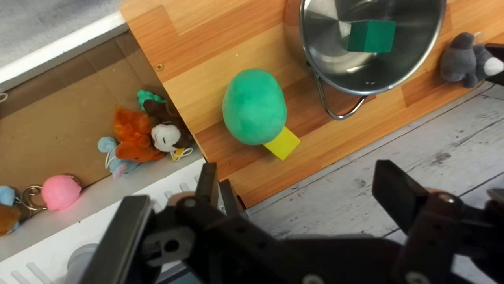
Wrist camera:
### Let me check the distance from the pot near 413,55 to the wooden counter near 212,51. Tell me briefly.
Approximately 18.1 cm.

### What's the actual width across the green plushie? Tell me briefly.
Roughly 5.7 cm.

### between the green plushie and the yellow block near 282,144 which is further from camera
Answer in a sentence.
My answer is the yellow block.

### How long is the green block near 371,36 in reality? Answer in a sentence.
It comes to about 3.9 cm.

